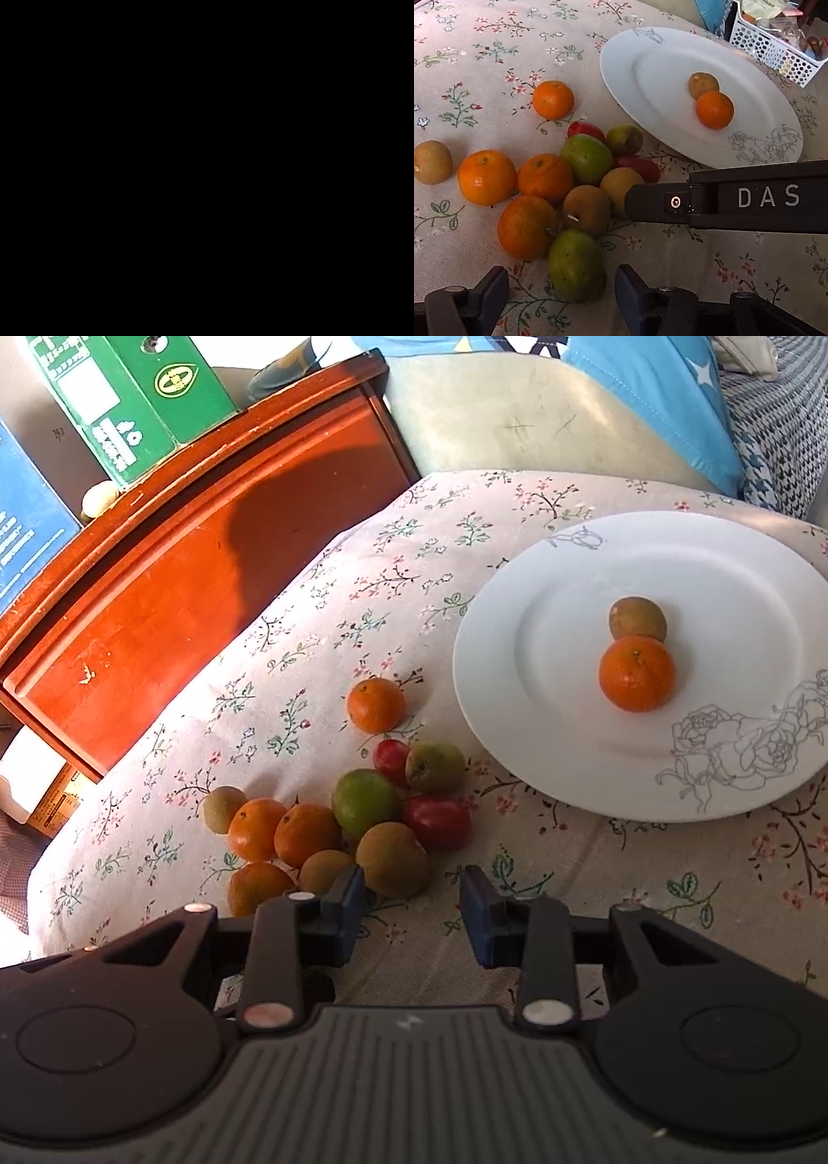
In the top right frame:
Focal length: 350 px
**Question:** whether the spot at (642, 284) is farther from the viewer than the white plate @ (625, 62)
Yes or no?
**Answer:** no

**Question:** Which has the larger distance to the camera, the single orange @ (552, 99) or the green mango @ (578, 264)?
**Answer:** That would be the single orange.

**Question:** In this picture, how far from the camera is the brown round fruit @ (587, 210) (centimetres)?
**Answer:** The brown round fruit @ (587, 210) sits about 18.0 cm away.

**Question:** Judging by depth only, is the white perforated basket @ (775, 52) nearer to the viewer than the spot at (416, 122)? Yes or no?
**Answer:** no

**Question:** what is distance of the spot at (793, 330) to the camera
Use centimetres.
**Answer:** Somewhere near 7.5 cm.

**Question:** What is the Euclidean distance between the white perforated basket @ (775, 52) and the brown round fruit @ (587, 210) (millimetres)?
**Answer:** It comes to 1268 mm.

